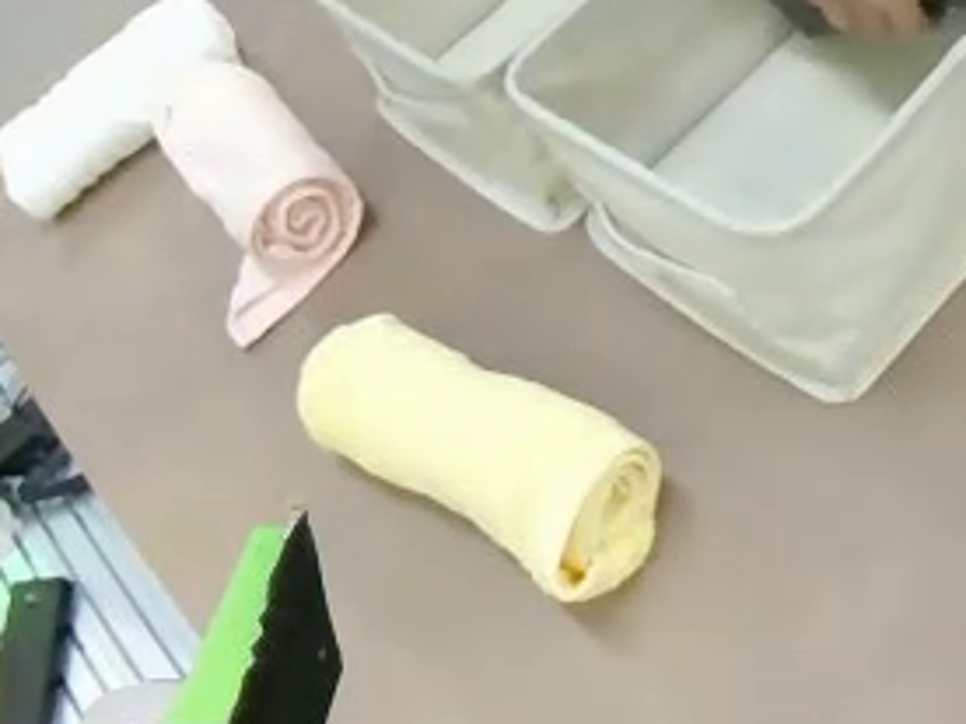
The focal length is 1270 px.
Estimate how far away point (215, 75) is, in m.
0.889
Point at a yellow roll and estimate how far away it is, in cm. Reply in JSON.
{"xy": [554, 480], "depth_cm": 57.8}
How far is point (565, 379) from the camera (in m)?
0.718
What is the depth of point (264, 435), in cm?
76.2
